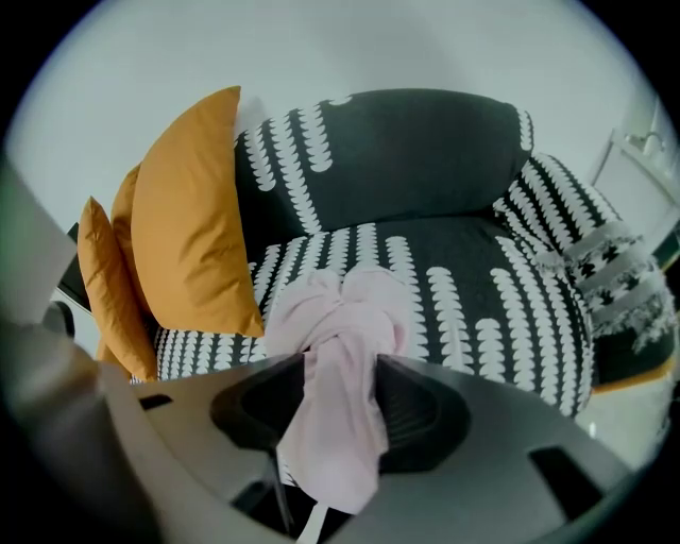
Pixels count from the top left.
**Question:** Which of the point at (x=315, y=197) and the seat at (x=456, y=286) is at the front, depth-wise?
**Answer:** the seat at (x=456, y=286)

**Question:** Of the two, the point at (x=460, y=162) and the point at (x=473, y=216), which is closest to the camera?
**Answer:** the point at (x=460, y=162)

